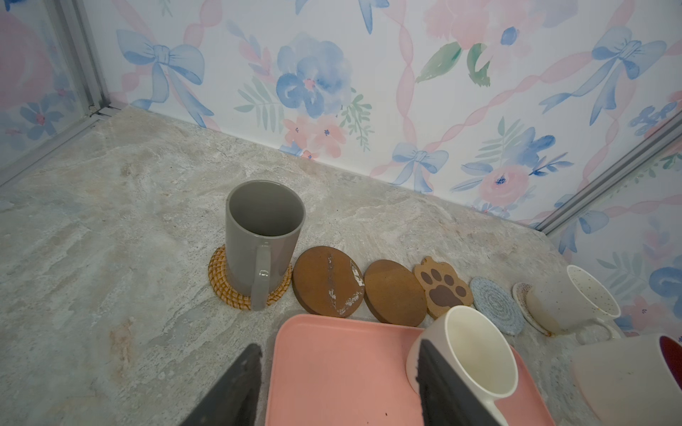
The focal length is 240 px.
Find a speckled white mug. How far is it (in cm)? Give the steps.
Pixel: (569, 300)
Edge pixels: (571, 332), (576, 266)
Size in the image = √((576 − 571)² + (332 − 266)²) = 66 px
Actual size ≈ 11.2 cm
Distance from the camera = focal length × actual size ÷ size in the image = 240 × 11.2 ÷ 66 = 40.7 cm
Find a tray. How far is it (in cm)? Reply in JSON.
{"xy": [339, 382], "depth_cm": 27.4}
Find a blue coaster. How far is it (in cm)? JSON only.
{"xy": [493, 302], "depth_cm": 44.5}
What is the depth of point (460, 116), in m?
0.538
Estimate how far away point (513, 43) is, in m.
0.451
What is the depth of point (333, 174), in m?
0.549
